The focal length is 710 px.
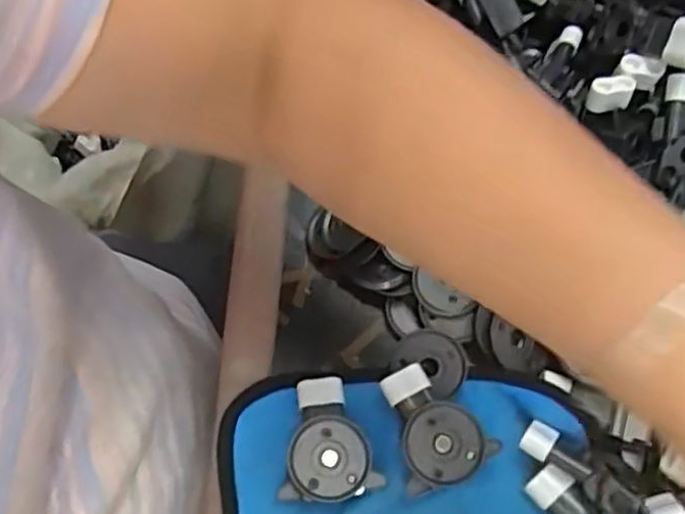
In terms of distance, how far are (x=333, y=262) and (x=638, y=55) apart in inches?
8.36

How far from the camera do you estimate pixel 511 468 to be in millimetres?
391

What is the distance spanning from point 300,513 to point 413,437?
7.4cm

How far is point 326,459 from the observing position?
370 mm

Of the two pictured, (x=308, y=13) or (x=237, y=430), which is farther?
(x=237, y=430)

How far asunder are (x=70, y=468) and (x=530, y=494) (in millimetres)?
236

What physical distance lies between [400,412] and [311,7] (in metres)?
0.237

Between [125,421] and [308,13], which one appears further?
[125,421]

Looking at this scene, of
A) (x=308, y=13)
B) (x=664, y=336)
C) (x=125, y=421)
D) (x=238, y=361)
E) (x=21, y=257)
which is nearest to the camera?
(x=664, y=336)

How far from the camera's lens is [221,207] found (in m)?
0.825

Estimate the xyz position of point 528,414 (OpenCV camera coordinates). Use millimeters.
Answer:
(103, 88, 398)

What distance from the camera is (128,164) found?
620 mm

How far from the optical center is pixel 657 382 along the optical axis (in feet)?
0.637

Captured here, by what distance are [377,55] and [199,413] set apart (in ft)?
0.874

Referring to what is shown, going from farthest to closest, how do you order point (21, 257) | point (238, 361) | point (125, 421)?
point (238, 361) > point (125, 421) > point (21, 257)

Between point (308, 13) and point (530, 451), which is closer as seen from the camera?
point (308, 13)

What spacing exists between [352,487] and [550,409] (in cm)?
11.8

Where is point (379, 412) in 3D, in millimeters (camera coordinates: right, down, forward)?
(21, 87, 398)

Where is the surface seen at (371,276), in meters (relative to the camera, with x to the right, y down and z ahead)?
(0.017, 0.011, 0.417)

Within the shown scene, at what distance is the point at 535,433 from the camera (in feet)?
1.263

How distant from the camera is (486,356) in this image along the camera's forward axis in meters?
0.407

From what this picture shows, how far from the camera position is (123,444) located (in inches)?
14.03

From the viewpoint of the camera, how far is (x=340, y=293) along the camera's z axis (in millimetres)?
562
